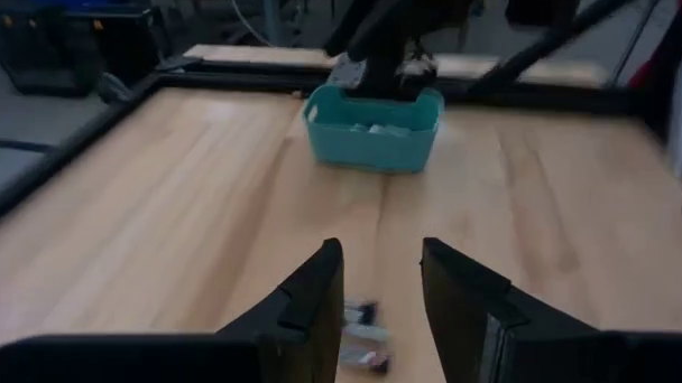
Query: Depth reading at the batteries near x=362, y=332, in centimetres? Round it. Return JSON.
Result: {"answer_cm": 28}
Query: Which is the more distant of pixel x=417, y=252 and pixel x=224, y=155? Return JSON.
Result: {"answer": "pixel x=224, y=155"}
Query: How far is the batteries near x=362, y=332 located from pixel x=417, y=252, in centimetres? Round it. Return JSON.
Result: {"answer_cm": 10}
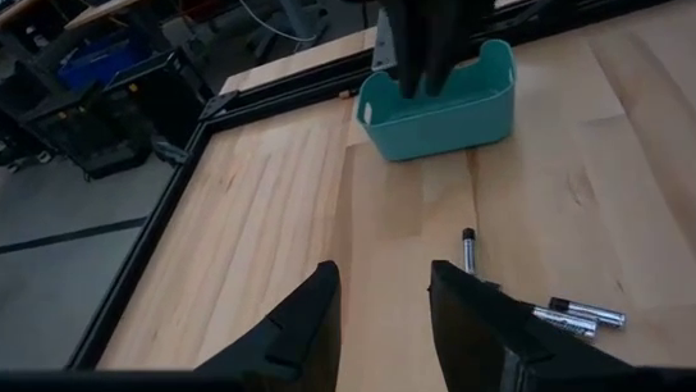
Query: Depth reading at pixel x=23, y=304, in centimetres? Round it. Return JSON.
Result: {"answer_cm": 208}
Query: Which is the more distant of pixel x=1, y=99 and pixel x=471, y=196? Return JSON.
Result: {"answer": "pixel x=1, y=99"}
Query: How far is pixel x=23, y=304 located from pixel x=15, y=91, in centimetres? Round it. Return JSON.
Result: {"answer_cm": 194}
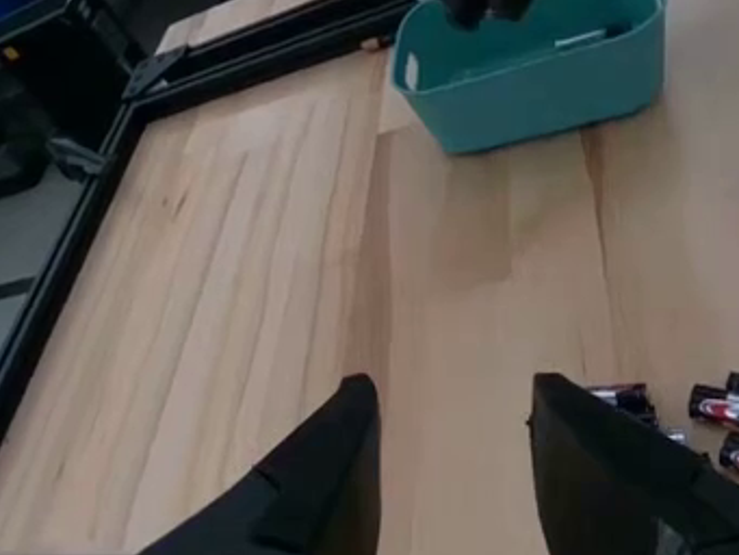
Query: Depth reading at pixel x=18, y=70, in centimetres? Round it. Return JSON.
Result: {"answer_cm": 233}
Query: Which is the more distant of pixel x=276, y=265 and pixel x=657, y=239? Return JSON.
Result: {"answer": "pixel x=276, y=265"}
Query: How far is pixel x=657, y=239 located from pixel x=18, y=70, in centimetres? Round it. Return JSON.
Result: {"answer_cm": 247}
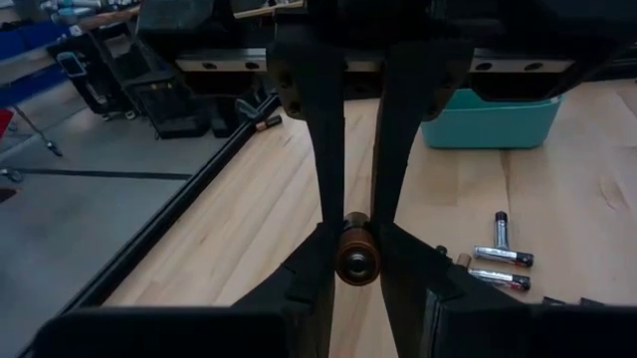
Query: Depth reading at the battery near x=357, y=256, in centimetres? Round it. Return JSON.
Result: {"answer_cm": 10}
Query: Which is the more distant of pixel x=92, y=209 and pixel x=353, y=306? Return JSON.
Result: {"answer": "pixel x=92, y=209"}
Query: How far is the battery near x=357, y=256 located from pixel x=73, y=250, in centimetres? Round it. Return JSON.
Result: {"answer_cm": 232}
